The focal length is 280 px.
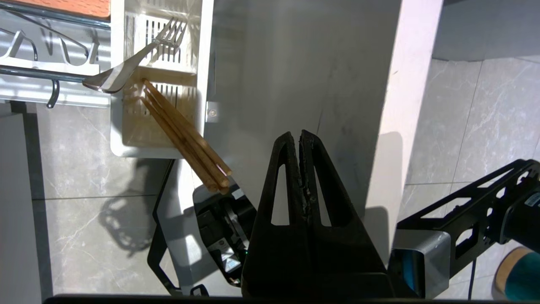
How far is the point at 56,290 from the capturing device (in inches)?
33.93

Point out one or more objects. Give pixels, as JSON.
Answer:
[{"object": "silver fork", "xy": [139, 59]}, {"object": "wooden chopsticks", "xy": [185, 135]}]

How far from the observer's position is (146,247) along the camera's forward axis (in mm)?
939
